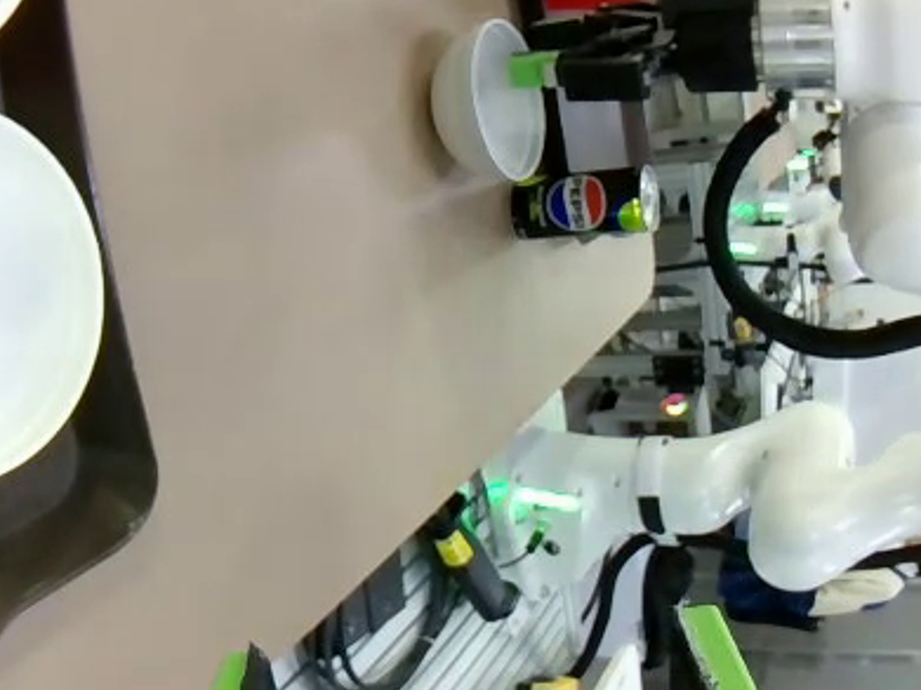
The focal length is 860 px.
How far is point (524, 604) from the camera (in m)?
1.005
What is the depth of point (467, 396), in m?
0.616
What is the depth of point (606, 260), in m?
0.891
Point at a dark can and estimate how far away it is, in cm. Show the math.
Pixel: (613, 201)
Edge pixels: (511, 205), (657, 198)
Size in the image = √((657 - 511)² + (205 - 198)²) = 146 px
Physical size ≈ 12.0 cm
Depth = focal length × physical size / size in the image = 860 × 12.0 / 146 = 70.7 cm
